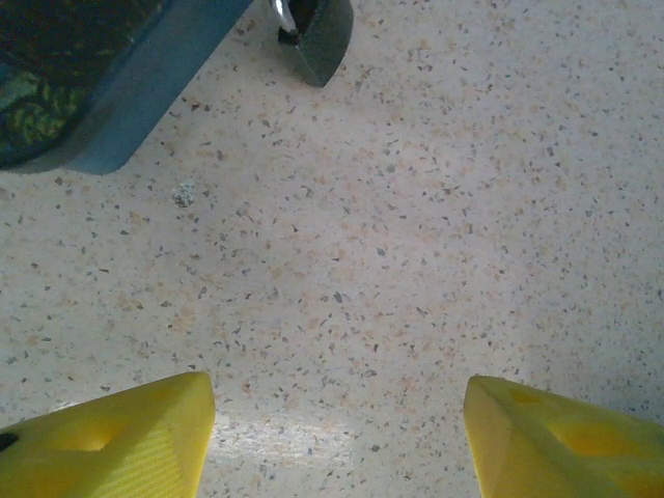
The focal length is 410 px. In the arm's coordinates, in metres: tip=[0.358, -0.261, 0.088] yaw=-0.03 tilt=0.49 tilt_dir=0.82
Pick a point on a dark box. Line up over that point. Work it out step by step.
Dark box: pixel (113, 92)
Going straight down, the gripper lands at: (277, 314)
Offset right in the picture: about -0.044 m
Offset up in the picture: about 0.065 m
Picture right, in the arm's axes = (cos(yaw), sin(yaw)) = (cos(-0.03), sin(-0.03)) = (1.000, -0.030)
Picture up, in the arm's axes = (-sin(yaw), cos(yaw)) = (0.030, 1.000)
Move = offset right * picture right + offset up * picture up = -0.044 * (1.000, -0.030) + 0.065 * (0.030, 1.000) = (-0.042, 0.066) m
New position = tip + move = (0.358, -0.261) + (-0.042, 0.066) = (0.316, -0.195) m
Length of the move = sqrt((-0.042)^2 + 0.066^2) = 0.078 m
Lined up before the move (within 0.02 m)? 0.078 >= 0.02, so no
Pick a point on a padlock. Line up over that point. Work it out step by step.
Padlock: pixel (321, 36)
Going straight down, the gripper lands at: (277, 314)
Offset right in the picture: about 0.011 m
Offset up in the picture: about 0.099 m
Picture right, in the arm's axes = (cos(yaw), sin(yaw)) = (cos(-0.03), sin(-0.03)) = (1.000, -0.030)
Picture up, in the arm's axes = (-sin(yaw), cos(yaw)) = (0.030, 1.000)
Move = offset right * picture right + offset up * picture up = 0.011 * (1.000, -0.030) + 0.099 * (0.030, 1.000) = (0.014, 0.099) m
New position = tip + move = (0.358, -0.261) + (0.014, 0.099) = (0.372, -0.162) m
Length of the move = sqrt(0.014^2 + 0.099^2) = 0.100 m
Lined up before the move (within 0.02 m)? 0.100 >= 0.02, so no
